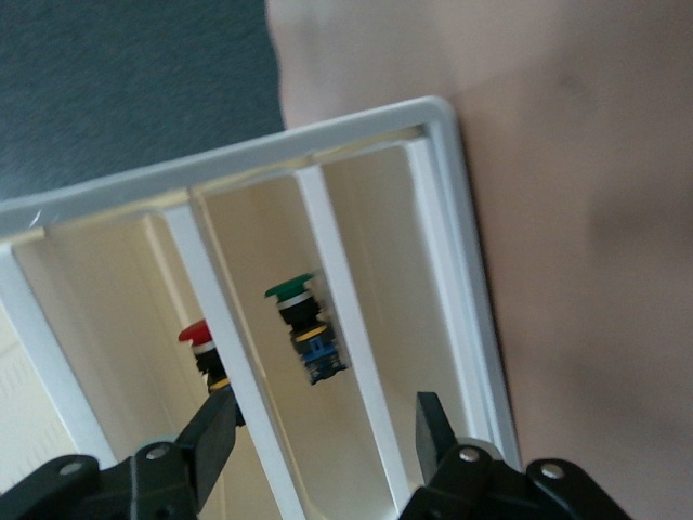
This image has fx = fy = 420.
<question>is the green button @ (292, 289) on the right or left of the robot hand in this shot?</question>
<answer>Left</answer>
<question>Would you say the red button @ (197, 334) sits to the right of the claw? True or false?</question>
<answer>False</answer>
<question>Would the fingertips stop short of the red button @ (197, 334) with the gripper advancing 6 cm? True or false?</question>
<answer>True</answer>
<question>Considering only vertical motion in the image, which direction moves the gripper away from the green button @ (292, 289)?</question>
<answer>Down</answer>
